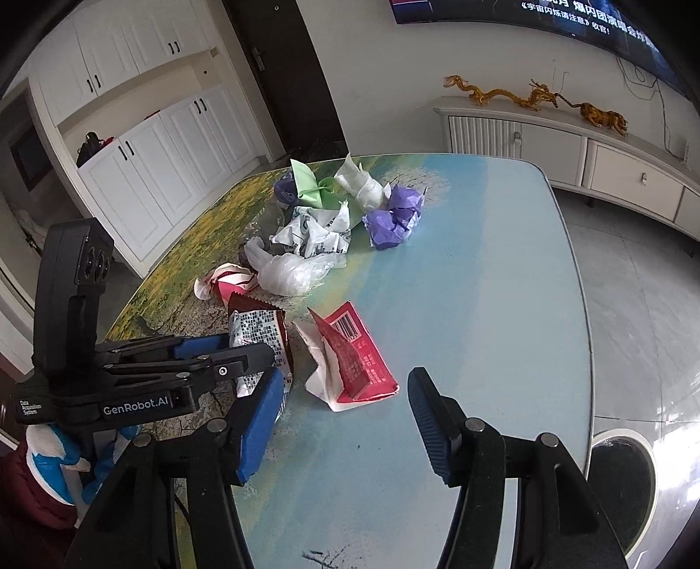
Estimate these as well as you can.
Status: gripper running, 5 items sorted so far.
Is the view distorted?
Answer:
Yes, the wide-angle lens makes straight edges look curved and tilted.
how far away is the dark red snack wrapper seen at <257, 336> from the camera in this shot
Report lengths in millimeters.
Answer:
approximately 172 millimetres
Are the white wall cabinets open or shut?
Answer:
The white cabinet doors are shut.
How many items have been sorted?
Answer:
5 items
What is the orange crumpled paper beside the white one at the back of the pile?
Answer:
It's purple, not orange.
